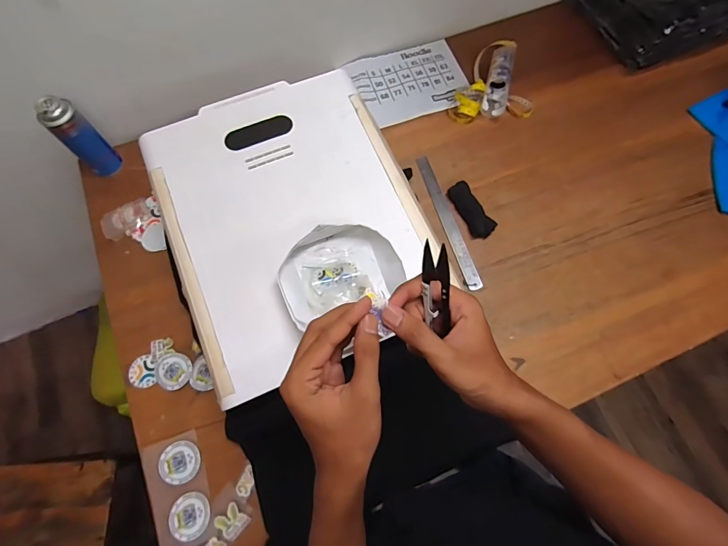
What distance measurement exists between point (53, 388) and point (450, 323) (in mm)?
1803

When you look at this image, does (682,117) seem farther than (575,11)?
No

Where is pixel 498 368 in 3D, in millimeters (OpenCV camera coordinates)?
(114, 81, 326)

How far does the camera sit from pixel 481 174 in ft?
2.83

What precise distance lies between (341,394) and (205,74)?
0.96m

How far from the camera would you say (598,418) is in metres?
1.42

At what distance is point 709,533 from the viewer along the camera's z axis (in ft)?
1.03

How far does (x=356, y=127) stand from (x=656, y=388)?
5.107 feet

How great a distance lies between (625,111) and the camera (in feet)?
3.03

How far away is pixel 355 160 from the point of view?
0.67 metres

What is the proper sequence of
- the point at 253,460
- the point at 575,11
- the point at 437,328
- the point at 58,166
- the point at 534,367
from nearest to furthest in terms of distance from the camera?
the point at 437,328 → the point at 253,460 → the point at 534,367 → the point at 575,11 → the point at 58,166

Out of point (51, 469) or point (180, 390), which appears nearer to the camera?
point (180, 390)

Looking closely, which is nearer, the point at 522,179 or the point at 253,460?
the point at 253,460

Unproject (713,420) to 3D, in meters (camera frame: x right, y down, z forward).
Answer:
(1.327, 0.559, 1.462)

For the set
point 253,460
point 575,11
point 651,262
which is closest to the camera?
point 253,460

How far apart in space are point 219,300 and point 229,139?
0.959 feet

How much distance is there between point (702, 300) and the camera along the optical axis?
78.1 cm

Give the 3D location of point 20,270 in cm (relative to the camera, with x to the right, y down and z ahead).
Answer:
(-131.2, -0.8, 147.1)

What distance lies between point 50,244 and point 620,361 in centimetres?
192.2

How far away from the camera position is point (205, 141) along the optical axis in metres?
0.68

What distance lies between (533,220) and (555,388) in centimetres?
34.8

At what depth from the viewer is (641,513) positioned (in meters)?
0.33

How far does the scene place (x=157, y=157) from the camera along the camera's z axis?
67.0cm
